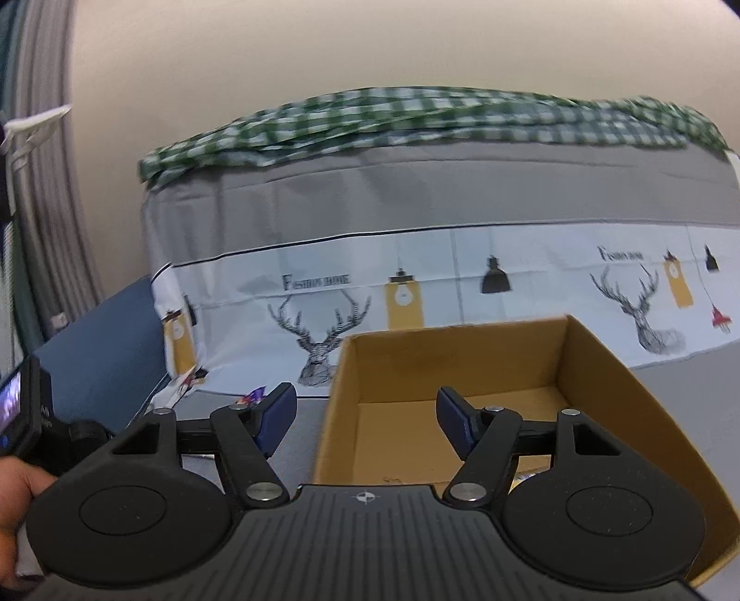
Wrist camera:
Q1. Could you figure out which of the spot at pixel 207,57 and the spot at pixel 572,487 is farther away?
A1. the spot at pixel 207,57

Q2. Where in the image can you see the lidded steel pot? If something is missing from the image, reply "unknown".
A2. unknown

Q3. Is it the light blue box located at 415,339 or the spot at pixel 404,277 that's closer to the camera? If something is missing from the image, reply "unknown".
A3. unknown

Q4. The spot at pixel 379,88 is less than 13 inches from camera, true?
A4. no

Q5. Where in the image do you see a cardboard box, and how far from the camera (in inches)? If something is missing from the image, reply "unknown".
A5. 467,365, 16 inches

